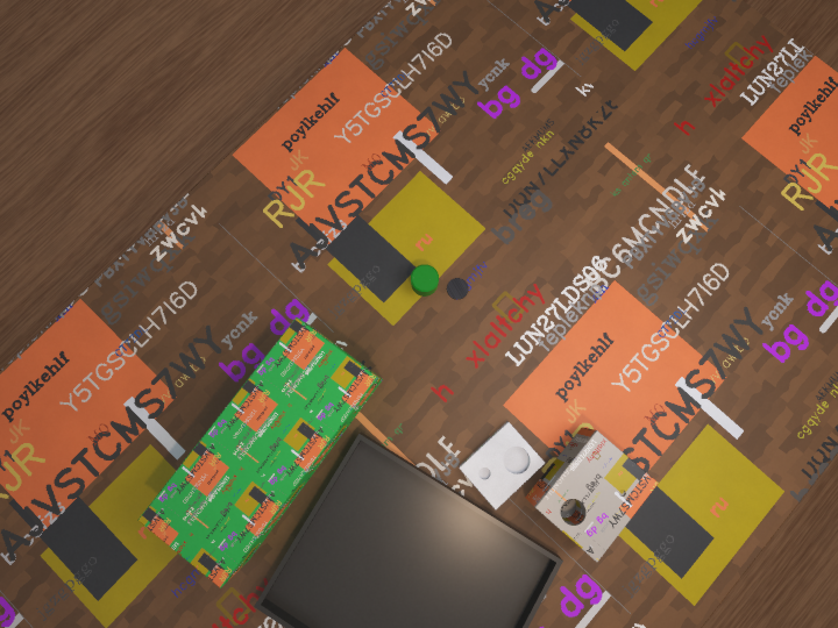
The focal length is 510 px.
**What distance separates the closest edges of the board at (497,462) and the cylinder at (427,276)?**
roughly 14.1 centimeters

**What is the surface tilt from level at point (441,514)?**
roughly 0 deg

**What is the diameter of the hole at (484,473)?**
roughly 1.1 centimeters

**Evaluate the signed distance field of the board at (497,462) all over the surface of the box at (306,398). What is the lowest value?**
roughly 10.5 centimeters

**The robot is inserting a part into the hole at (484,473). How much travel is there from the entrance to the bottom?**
roughly 0.5 centimeters

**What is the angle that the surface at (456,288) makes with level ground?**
roughly 0 deg

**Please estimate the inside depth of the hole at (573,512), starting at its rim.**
roughly 2.7 centimeters

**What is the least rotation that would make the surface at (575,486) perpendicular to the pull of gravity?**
roughly 0 deg

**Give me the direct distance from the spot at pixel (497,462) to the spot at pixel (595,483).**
roughly 8.5 centimeters

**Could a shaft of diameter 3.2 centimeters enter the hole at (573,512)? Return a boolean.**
false

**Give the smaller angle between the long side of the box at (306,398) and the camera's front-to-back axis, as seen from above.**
roughly 36 deg

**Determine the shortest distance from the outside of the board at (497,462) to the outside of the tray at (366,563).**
roughly 0.5 centimeters

